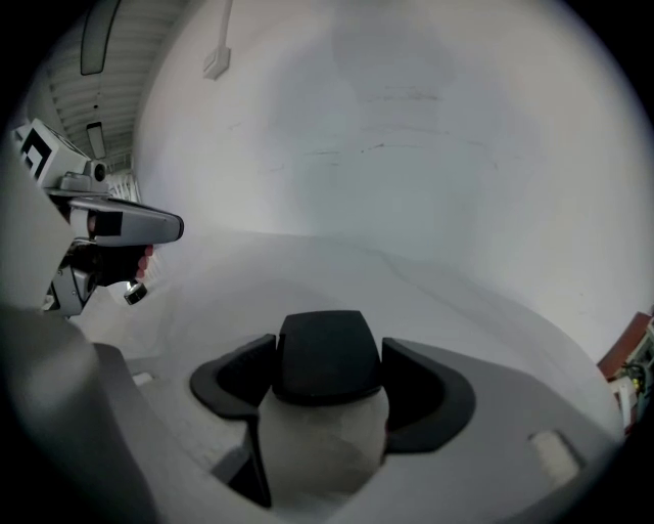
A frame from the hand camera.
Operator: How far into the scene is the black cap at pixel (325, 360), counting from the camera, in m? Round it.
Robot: 0.09
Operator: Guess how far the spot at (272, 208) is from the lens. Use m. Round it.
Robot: 0.37
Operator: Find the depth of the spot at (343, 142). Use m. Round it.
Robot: 0.24
